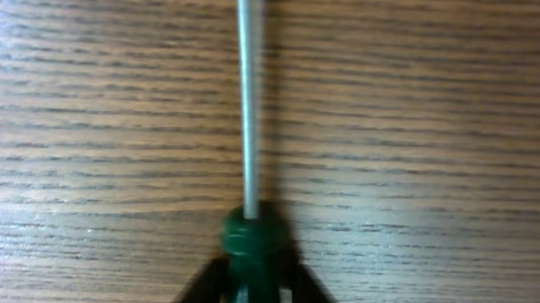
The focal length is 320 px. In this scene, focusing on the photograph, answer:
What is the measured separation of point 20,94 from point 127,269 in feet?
0.18

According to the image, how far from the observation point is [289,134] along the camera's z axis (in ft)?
0.26

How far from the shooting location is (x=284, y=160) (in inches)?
3.25

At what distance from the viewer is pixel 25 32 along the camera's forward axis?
6.6 centimetres

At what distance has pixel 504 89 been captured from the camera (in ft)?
0.26

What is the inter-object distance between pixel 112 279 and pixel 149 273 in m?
0.01

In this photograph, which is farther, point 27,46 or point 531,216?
point 531,216

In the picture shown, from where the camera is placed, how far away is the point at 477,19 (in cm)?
7.4

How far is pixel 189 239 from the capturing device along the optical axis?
3.49 inches

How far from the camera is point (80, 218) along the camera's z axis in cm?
8.3

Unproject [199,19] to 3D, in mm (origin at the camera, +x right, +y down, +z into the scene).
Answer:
(-15, -28, 68)

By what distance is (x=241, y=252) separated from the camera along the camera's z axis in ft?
0.27

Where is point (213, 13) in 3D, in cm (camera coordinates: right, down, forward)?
(-1.2, -2.9, 6.8)

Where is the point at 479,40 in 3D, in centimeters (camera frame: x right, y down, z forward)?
(4.8, -2.5, 7.5)

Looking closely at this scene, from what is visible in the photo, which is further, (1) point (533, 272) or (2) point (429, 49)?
(1) point (533, 272)

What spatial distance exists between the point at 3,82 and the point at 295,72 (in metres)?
0.07

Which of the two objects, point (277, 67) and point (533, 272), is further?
point (533, 272)

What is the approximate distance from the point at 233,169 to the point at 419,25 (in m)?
0.05

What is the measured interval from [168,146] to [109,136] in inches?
0.56

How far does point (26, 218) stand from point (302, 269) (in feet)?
0.24

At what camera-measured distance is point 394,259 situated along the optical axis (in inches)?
3.87
